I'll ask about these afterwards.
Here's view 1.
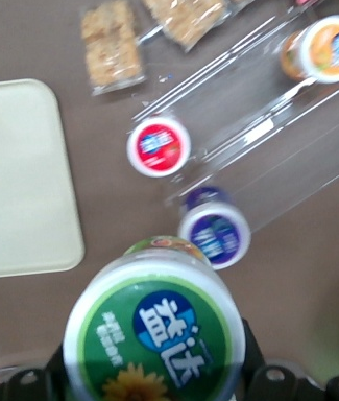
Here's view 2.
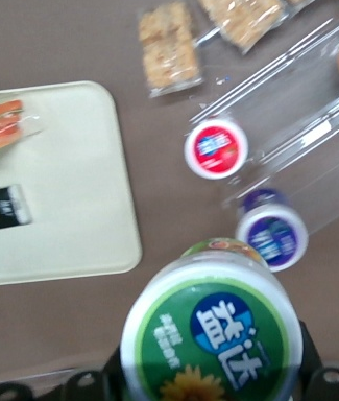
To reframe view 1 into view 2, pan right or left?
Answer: left
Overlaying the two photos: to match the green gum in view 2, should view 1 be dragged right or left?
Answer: right
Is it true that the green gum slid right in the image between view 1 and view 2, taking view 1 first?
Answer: yes
